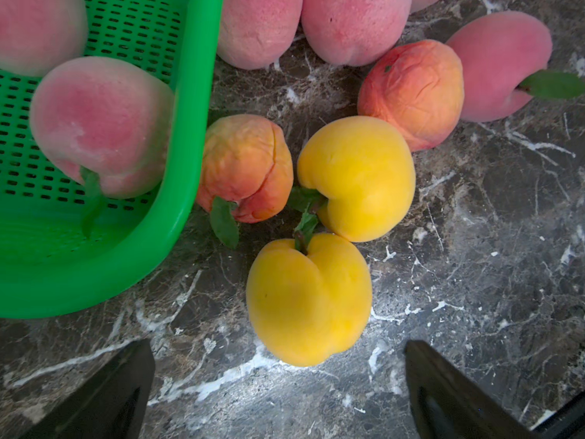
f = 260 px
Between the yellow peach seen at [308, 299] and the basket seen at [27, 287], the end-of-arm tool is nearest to the yellow peach.
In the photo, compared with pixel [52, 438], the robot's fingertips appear higher.
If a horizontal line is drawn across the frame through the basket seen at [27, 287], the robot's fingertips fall below it.
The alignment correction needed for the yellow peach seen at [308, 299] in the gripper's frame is 0.017 m to the right and 0.020 m down.
